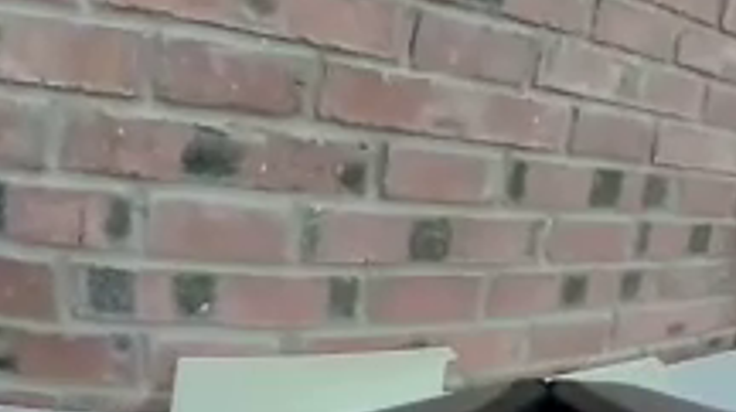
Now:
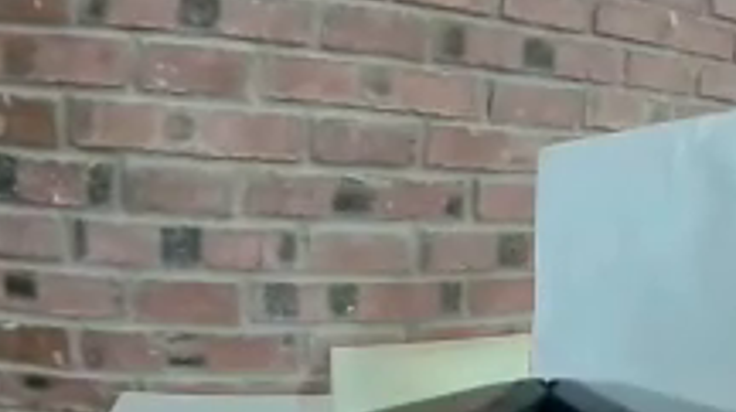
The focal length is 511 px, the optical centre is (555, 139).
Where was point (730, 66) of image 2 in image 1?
[714, 33]
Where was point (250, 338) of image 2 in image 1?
[71, 338]
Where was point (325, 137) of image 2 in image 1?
[176, 67]
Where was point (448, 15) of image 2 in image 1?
out of view
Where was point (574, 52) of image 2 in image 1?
out of view
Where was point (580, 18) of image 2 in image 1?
out of view
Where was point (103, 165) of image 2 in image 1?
out of view
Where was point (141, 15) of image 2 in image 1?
out of view
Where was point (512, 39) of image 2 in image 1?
out of view
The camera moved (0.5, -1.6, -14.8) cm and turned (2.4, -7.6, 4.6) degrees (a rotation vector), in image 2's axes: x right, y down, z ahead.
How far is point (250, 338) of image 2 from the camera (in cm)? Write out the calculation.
In image 1: (71, 338)
Lens distortion: too large to triangulate
Depth by eye ≈ 48.7 cm
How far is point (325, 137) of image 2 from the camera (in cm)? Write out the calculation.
In image 1: (176, 67)
Lens distortion: too large to triangulate
Depth by eye ≈ 50.7 cm
